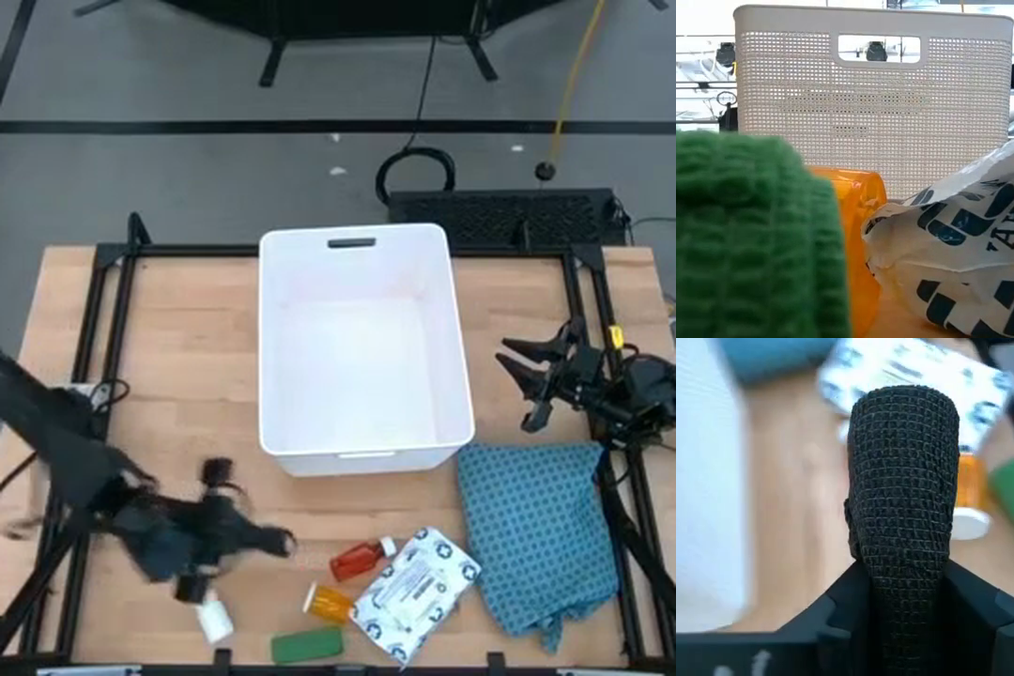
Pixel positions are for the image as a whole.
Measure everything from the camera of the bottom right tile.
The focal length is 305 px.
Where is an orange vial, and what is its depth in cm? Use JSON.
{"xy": [971, 492], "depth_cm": 28.1}
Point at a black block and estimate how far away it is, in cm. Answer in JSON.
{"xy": [902, 479], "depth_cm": 8.9}
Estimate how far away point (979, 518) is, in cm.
26.5
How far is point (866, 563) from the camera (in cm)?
8.8
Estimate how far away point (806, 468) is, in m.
0.353
